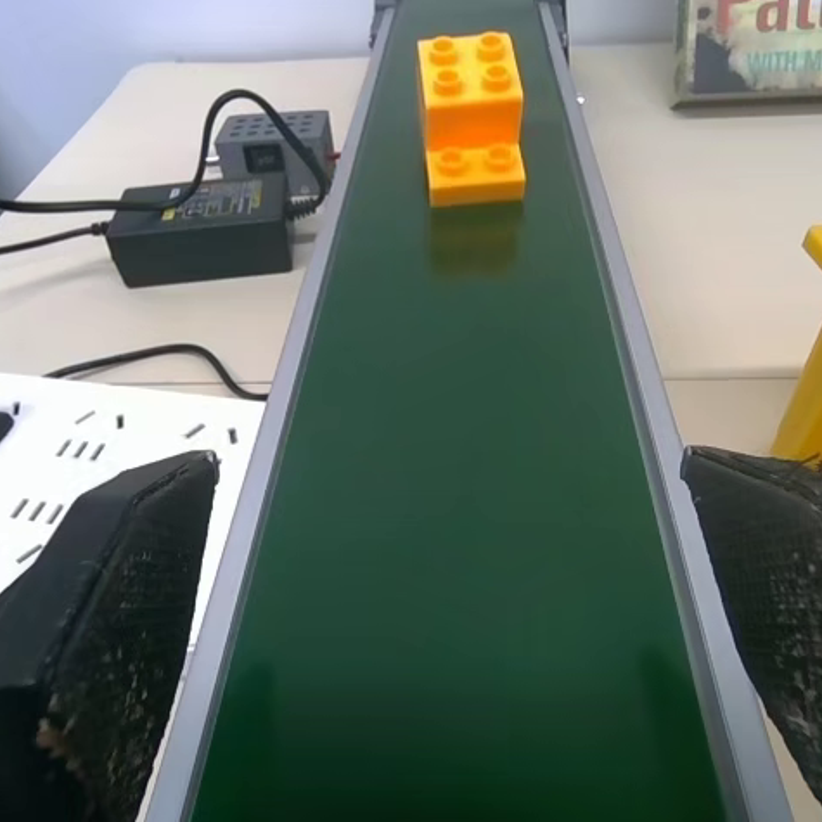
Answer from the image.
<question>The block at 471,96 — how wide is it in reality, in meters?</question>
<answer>0.034 m</answer>
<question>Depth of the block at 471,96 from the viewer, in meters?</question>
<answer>0.224 m</answer>
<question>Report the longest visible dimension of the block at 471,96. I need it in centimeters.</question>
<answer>6.1 cm</answer>
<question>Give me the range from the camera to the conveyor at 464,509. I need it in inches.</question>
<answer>5.5 in</answer>
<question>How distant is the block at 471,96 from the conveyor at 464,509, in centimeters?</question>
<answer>15.1 cm</answer>
